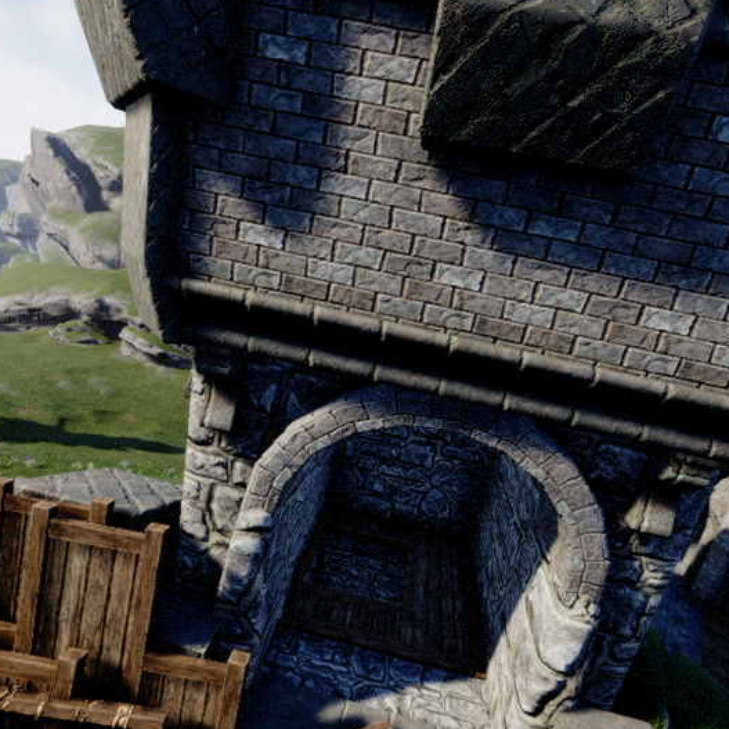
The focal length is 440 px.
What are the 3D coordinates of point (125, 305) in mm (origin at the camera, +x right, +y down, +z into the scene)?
(-30663, -7416, 58686)

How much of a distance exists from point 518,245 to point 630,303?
2.92 feet

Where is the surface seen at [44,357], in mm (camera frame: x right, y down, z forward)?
(-33786, -540, 48358)

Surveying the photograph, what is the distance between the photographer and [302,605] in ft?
20.3

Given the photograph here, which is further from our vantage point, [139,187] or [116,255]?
[116,255]

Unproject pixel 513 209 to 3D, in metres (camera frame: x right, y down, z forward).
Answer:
(1.04, -1.06, 3.09)

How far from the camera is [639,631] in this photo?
4.12m

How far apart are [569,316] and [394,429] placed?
5420 millimetres

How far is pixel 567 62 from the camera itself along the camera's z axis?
249cm

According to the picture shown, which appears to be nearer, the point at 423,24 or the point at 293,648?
the point at 423,24

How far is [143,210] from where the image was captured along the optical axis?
132 inches

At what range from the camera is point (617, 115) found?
2556mm

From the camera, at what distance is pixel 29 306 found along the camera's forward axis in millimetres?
59200

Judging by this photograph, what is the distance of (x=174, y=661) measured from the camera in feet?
13.1

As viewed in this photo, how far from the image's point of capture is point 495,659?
17.2 ft

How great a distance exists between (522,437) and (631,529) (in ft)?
4.35

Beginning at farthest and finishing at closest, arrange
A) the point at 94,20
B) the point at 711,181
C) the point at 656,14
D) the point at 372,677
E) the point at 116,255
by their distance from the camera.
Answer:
the point at 116,255 → the point at 372,677 → the point at 94,20 → the point at 711,181 → the point at 656,14

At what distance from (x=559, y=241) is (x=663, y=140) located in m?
0.84

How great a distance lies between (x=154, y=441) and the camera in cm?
3779

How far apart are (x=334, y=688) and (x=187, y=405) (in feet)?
151

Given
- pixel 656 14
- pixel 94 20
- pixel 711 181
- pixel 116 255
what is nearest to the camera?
pixel 656 14

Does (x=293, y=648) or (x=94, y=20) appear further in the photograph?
(x=293, y=648)

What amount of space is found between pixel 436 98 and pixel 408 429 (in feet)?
20.3
